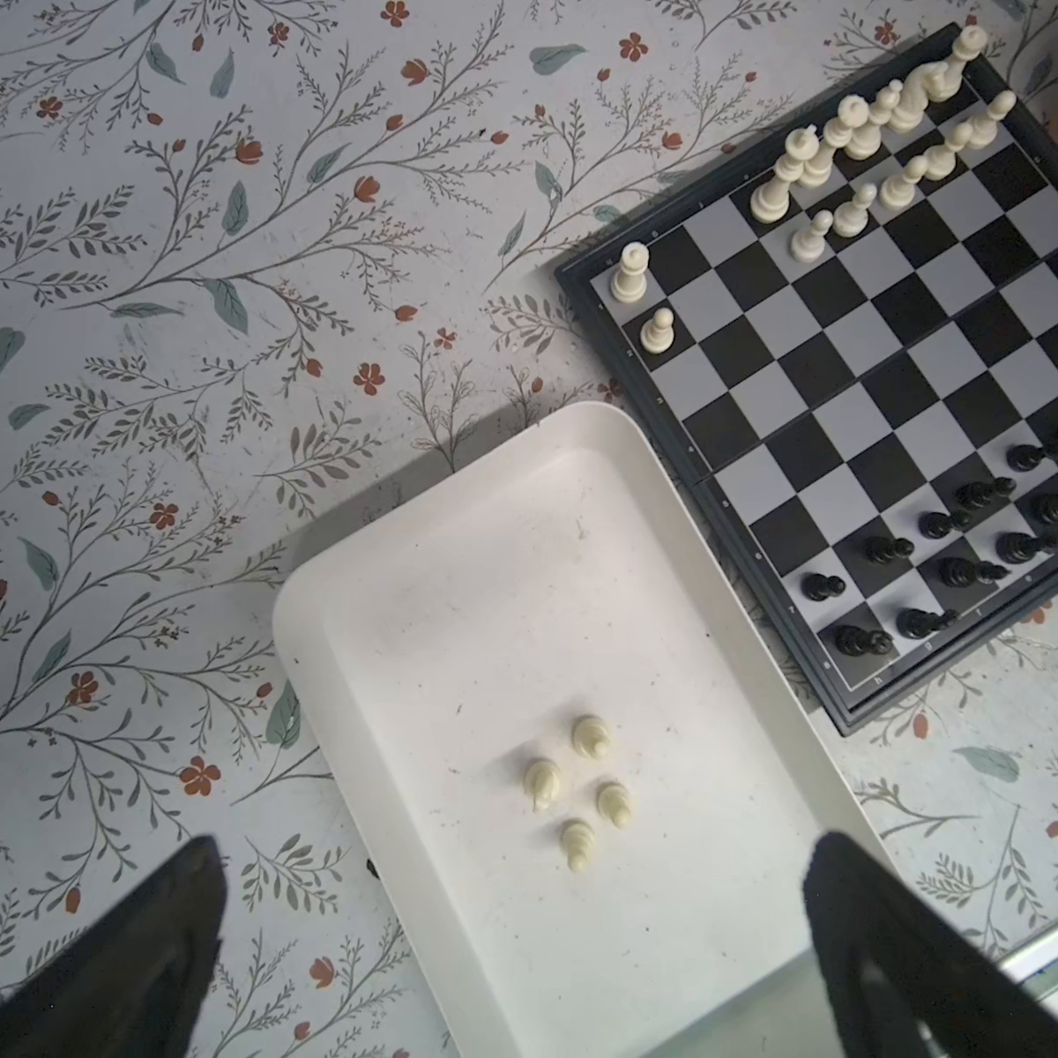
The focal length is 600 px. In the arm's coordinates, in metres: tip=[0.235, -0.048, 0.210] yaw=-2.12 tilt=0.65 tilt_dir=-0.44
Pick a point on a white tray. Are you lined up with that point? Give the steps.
White tray: pixel (674, 914)
Going straight down, the gripper lands at: (542, 720)
Gap right in the image ≈ 0.060 m
Gap up in the image ≈ -0.081 m
Image right, in the arm's axes = (cos(yaw), sin(yaw)) = (cos(-2.12), sin(-2.12)) = (-0.522, -0.853)
Image up, in the arm's axes = (-sin(yaw), cos(yaw)) = (0.853, -0.522)
Move = gap right × image right + gap up × image up = 0.060 × (-0.522, -0.853) + (-0.081) × (0.853, -0.522) = (-0.100, -0.009) m
New position = tip + move = (0.235, -0.048) + (-0.100, -0.009) = (0.135, -0.057) m
Distance to move = √((-0.100)² + (-0.009)²) = 0.100 m
Lined up (within 0.02 m)? 0.100 ≥ 0.02, so no
